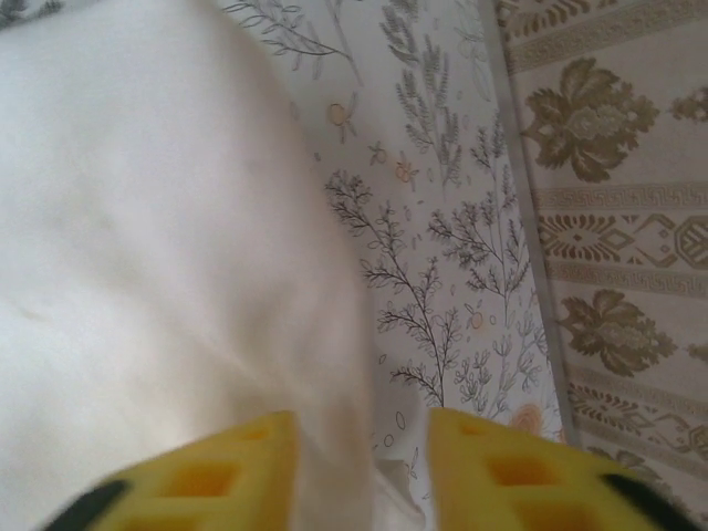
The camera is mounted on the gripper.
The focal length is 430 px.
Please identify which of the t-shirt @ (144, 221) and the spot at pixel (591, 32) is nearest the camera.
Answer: The t-shirt @ (144, 221).
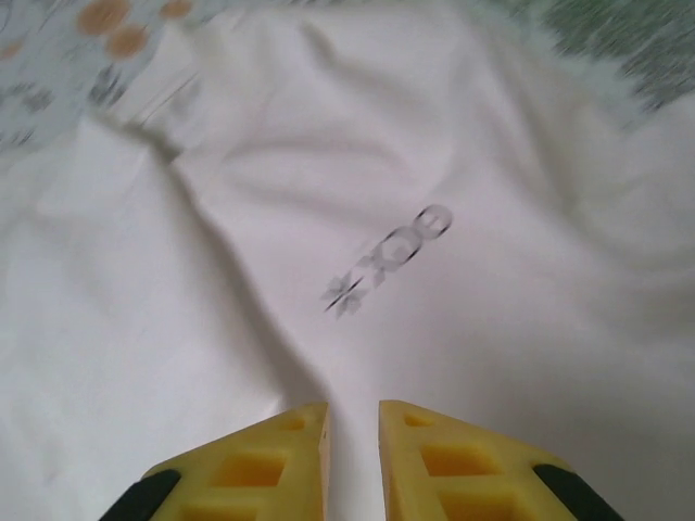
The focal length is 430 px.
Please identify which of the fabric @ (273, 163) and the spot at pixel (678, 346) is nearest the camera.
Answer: The spot at pixel (678, 346).
